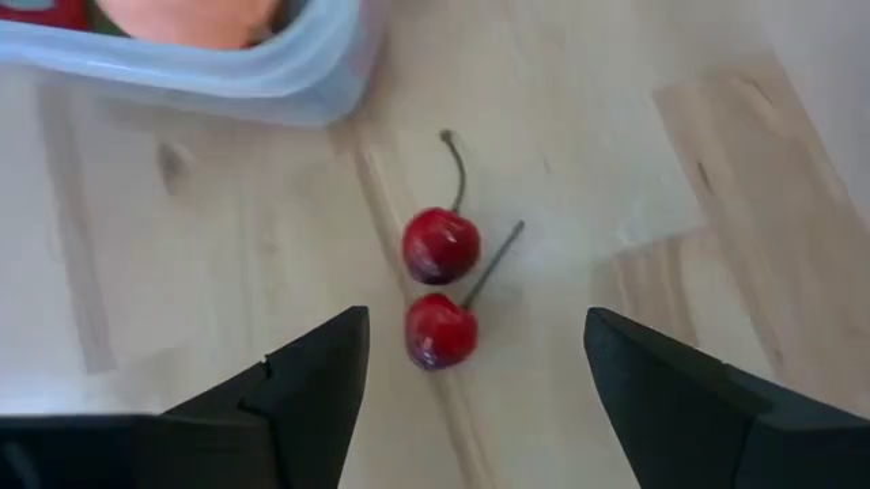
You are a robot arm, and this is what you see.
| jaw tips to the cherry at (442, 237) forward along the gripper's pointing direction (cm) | 3.3 |
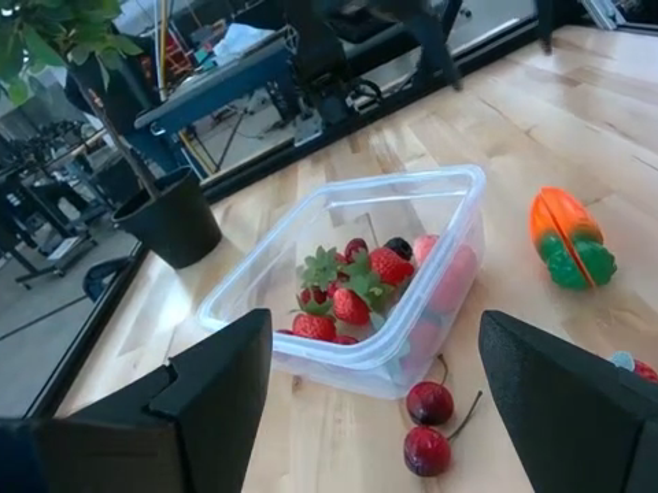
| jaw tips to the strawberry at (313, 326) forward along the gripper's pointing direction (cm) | 16.4 |
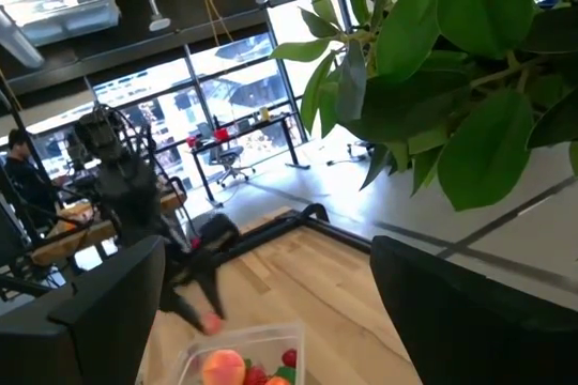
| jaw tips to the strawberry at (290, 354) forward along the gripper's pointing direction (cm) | 24.8 |
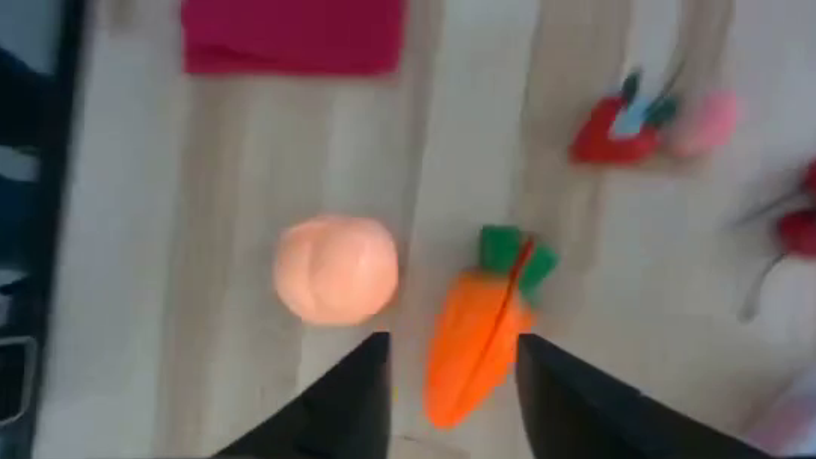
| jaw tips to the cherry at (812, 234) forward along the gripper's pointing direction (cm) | 11.7 |
